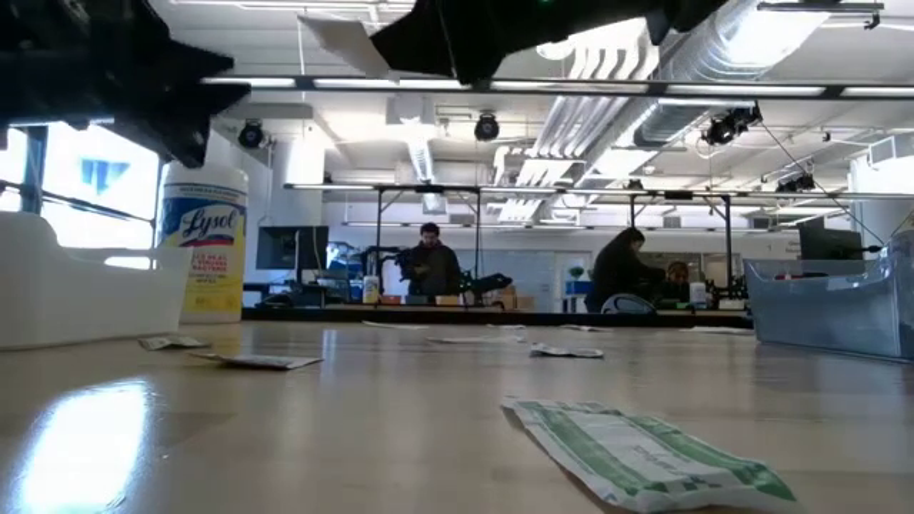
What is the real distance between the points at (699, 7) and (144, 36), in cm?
39.3
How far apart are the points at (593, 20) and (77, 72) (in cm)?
36.6
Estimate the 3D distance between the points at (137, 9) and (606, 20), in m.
0.368
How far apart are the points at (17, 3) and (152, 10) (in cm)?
13.6
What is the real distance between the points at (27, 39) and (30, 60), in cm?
5.0
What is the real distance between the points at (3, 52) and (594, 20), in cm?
42.6
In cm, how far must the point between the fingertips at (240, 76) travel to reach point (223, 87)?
2.6
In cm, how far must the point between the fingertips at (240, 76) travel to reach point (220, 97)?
2.7
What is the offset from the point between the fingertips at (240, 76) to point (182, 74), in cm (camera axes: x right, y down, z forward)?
-3.1, 0.9, -2.6
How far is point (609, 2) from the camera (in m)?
0.289
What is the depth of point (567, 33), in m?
0.298
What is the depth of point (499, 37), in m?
0.241
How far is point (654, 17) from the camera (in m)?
0.300
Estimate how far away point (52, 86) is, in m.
0.342
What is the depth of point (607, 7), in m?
0.292
